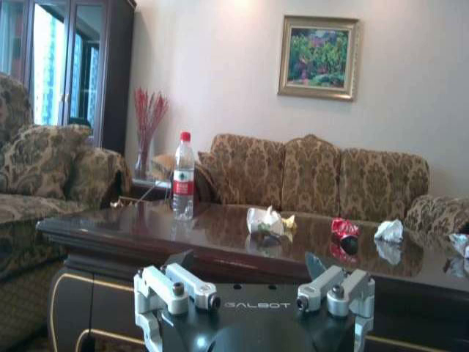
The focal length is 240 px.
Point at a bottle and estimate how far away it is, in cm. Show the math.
Pixel: (183, 181)
Opposite edges: (174, 176), (193, 176)
Span in the image = 193 - 174 = 19 px
Physical span ~ 6.0 cm
Depth = focal length * physical span / span in the image = 240 * 6.0 / 19 = 75.8 cm
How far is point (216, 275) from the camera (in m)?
0.51
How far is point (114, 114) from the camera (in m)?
2.65
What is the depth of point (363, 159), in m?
2.20
